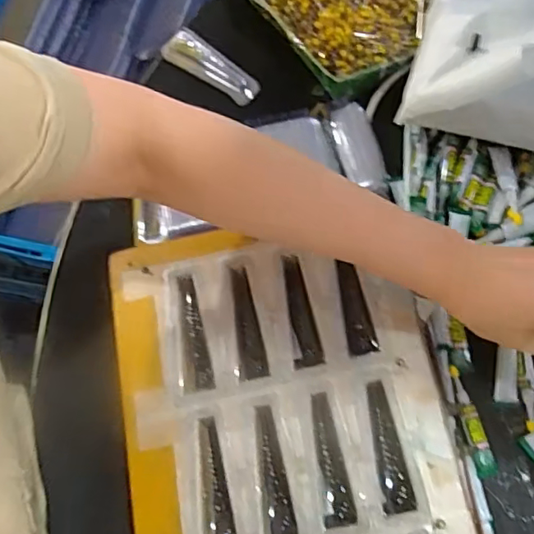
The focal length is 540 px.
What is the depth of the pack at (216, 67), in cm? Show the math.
Opposite edges: (169, 40), (258, 94)
True size: about 10.1 cm
Size in the image = sqrt((258 - 169)^2 + (94 - 40)^2) = 104 px
Depth = focal length * true size / size in the image = 540 * 10.1 / 104 = 52.4 cm
